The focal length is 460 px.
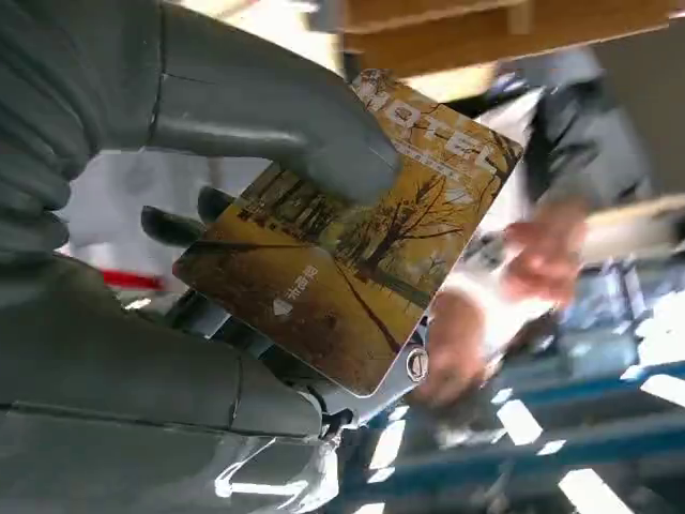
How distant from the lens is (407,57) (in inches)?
10.77

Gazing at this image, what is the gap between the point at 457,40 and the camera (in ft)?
0.891

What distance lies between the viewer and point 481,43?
0.887ft

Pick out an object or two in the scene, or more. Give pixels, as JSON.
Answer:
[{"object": "card", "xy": [350, 229]}]

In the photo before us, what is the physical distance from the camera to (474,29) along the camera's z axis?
27.1cm

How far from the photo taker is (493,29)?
0.269 m

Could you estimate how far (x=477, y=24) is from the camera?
27.0 centimetres
